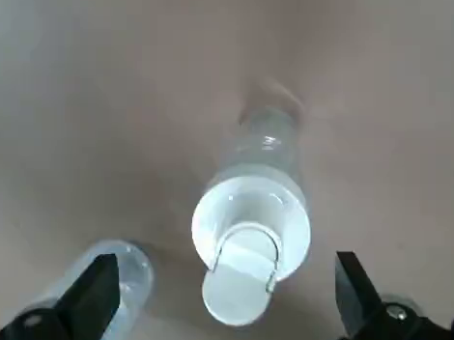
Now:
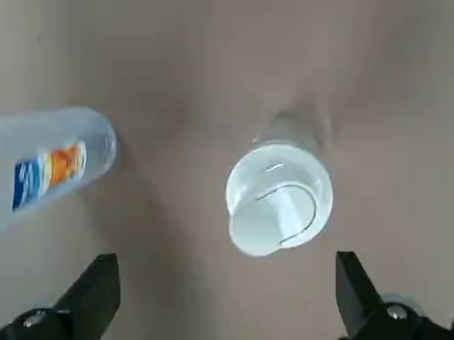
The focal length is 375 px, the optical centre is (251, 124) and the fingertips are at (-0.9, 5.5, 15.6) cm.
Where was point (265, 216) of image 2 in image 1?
[233, 279]
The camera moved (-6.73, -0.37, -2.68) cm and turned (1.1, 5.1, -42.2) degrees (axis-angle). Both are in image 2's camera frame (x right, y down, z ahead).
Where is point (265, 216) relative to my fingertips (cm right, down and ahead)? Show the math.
Same point in image 1: (233, 279)
Lens distortion: small
Corrected for the turn = (233, 279) rotated by (-1.1, -5.1, 42.2) degrees = (97, 224)
Parallax in x = 97 - 265 = -168 px
Pixels from centre = 97 - 251 = -154 px
Depth = (focal length · move right - pixels from centre · move ahead) / parallax = (375 · (-6.73) - (-154) · (-2.68)) / (-168) = (-2523.75 - 412.72) / (-168) = -2936.47 / (-168) = 17.5 cm
Right of the camera = (x - centre x) · depth / focal length = (265 - 251) · 17.5 / 375 = 0.7 cm
Down from the camera = (y - centre y) · depth / focal length = (216 - 124) · 17.5 / 375 = 4.3 cm
From the fingertips = (right, down, depth) - fingertips = (0.7, 4.3, 17.5) - (-0.9, 5.5, 15.6) = (1.6, -1.2, 1.9) cm
Between the fingers? no
